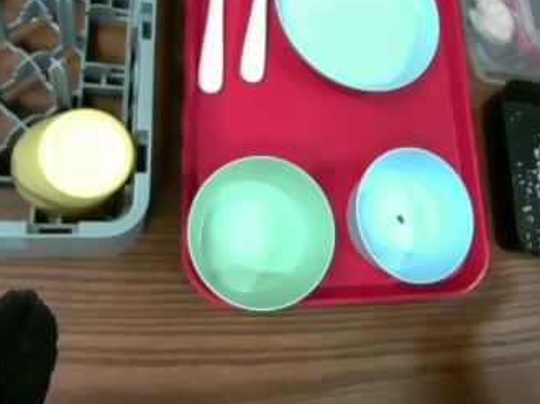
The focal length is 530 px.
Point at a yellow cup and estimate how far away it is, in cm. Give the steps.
Location: (74, 158)
Opposite edges: (19, 189), (129, 134)
Size in the image = sqrt((129 - 19)**2 + (189 - 134)**2) = 123 px
Actual size ~ 7.5 cm
Distance = focal length * actual size / size in the image = 530 * 7.5 / 123 = 32.3 cm
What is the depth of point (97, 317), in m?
0.403
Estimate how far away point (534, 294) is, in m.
0.546
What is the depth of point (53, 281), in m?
0.399
